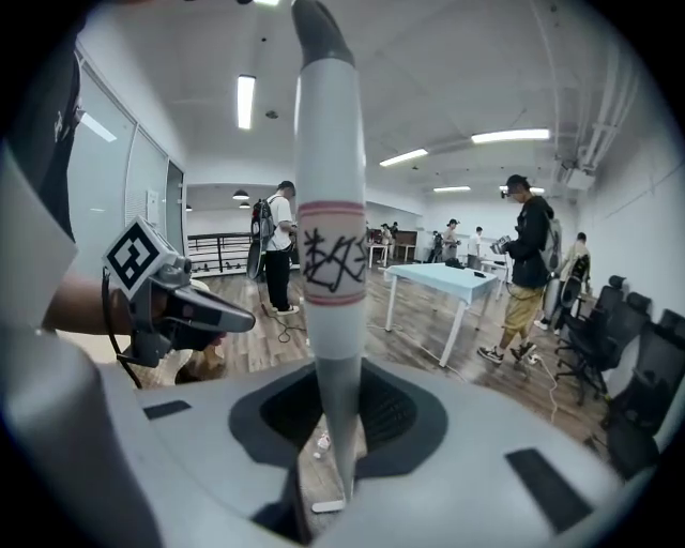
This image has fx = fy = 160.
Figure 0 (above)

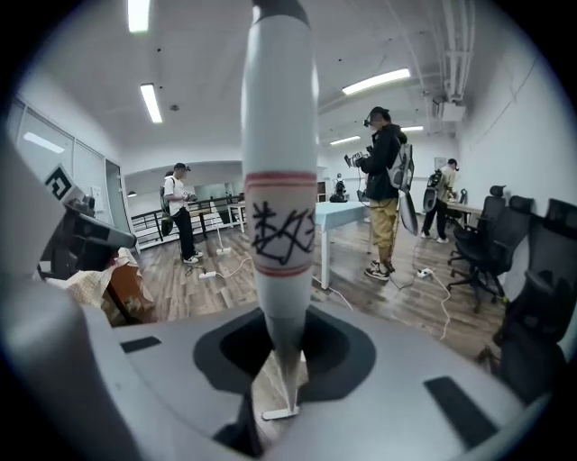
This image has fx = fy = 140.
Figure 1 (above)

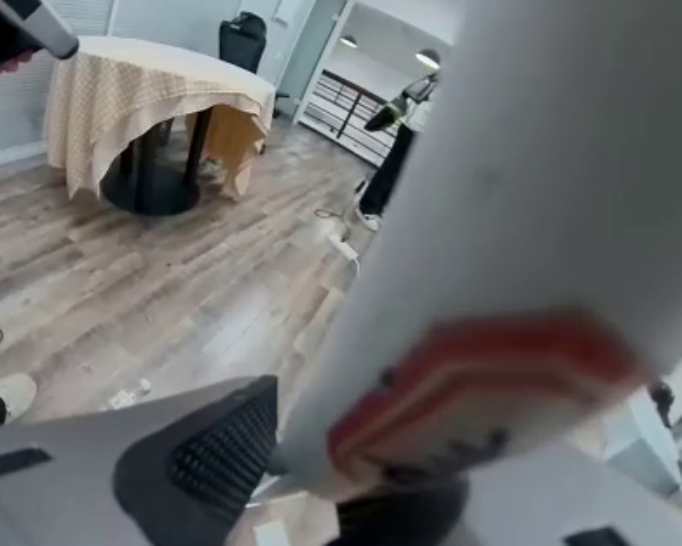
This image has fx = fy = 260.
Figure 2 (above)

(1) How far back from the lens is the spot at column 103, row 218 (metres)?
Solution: 0.92 meters
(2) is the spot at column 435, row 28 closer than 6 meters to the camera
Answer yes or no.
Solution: Yes
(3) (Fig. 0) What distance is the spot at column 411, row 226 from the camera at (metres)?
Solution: 6.25 meters
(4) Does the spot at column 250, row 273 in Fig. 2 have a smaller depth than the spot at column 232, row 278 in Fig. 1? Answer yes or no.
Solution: Yes
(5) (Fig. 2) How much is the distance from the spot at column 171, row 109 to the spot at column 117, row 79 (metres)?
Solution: 0.20 meters
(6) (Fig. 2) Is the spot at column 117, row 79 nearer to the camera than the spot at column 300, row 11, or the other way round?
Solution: The spot at column 117, row 79
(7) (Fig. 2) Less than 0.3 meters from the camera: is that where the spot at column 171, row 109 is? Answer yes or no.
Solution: No
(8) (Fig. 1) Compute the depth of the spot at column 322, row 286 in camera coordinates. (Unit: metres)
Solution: 1.28 meters
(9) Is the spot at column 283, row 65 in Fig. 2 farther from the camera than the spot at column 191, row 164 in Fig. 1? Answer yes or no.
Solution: No
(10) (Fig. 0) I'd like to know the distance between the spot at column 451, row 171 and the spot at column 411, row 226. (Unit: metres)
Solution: 2.61 meters
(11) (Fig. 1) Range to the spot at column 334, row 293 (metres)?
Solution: 1.20 meters
